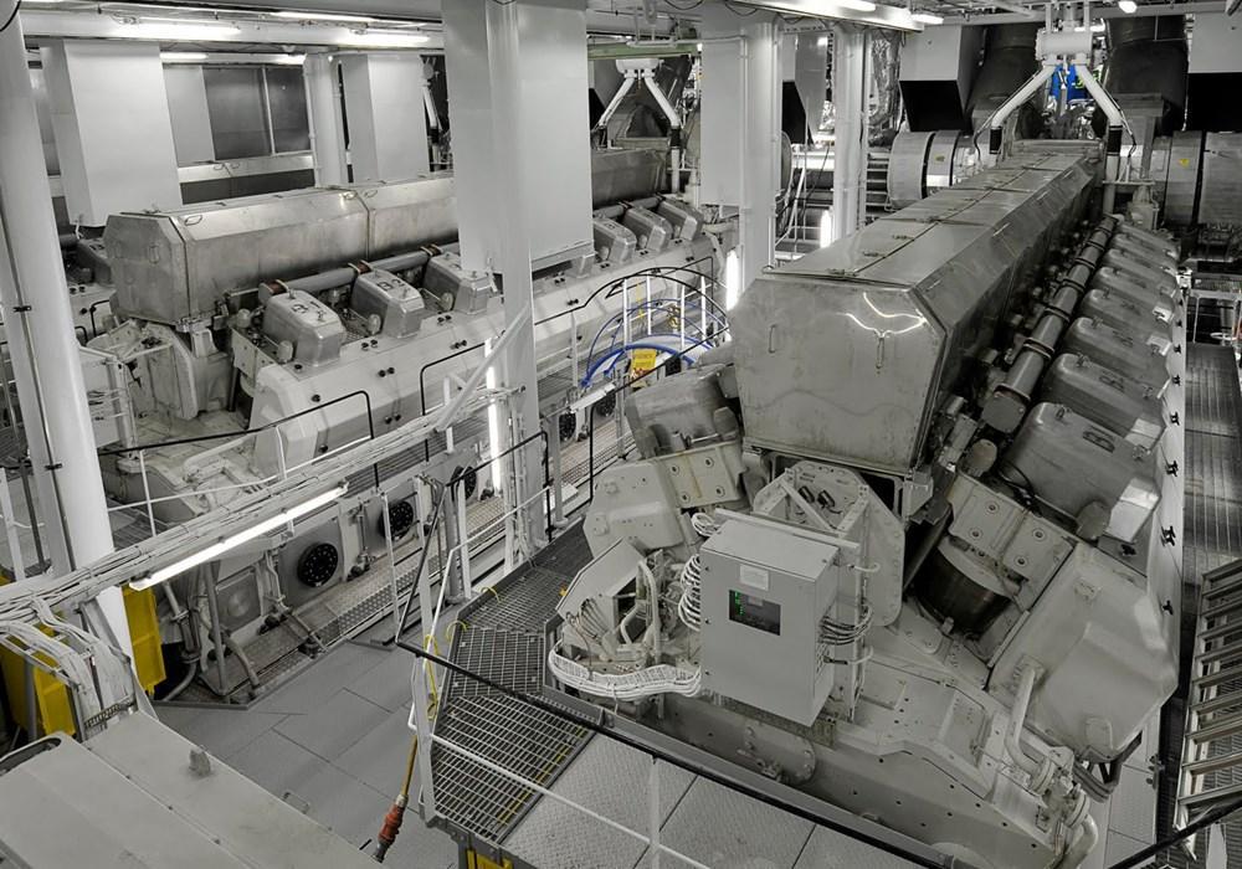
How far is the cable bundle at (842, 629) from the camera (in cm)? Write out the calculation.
Edges: (820, 635), (872, 620)
True span ~ 18.5 cm
Apparent span = sqrt((872 - 820)**2 + (635 - 620)**2) = 54 px
Focal length ~ 970 px
Distance = focal length * true span / apparent span = 970 * 18.5 / 54 = 332.3 cm
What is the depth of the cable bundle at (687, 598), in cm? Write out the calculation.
Edges: (696, 553), (695, 633)
True span ~ 30.1 cm
Apparent span = sqrt((696 - 695)**2 + (633 - 553)**2) = 80 px
Distance = focal length * true span / apparent span = 970 * 30.1 / 80 = 365.0 cm
